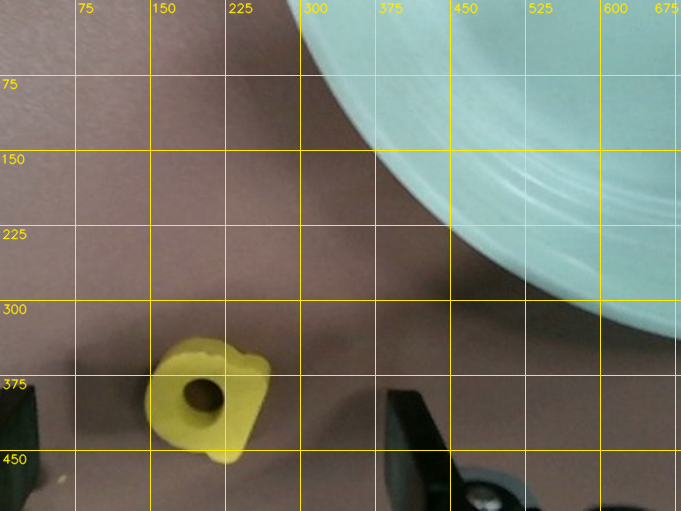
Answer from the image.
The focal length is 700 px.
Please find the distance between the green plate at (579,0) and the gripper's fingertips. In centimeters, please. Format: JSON {"estimate_cm": 12.1}
